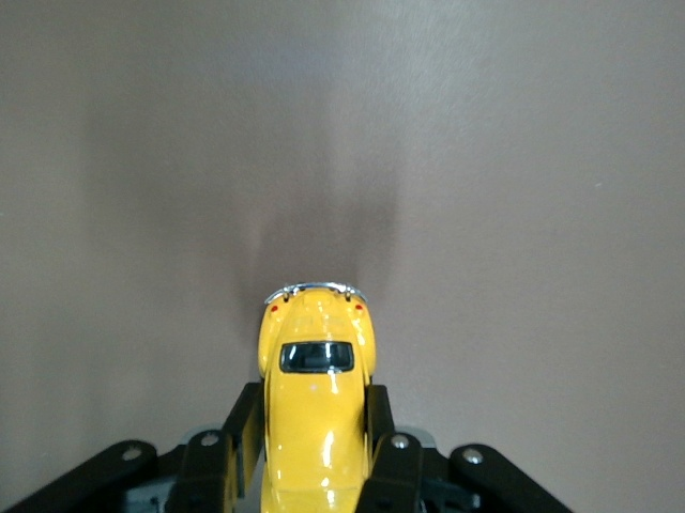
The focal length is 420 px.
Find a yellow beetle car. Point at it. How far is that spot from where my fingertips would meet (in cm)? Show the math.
Where the fingertips would meet: at (317, 408), depth ≈ 16.4 cm
Yellow beetle car: at (317, 341), depth ≈ 14.9 cm
Ahead = object depth - fingertip depth = 14.9 - 16.4 = -1.5 cm
Right of the fingertips ≈ 0.1 cm
Down from the fingertips ≈ -3.0 cm
Straight-line distance = sqrt(ahead^2 + right^2 + down^2) = sqrt((-1.5)^2 + 0.1^2 + (-3.0)^2) = 3.4 cm
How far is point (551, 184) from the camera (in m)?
0.201
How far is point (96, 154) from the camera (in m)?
0.186
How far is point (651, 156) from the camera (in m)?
0.203
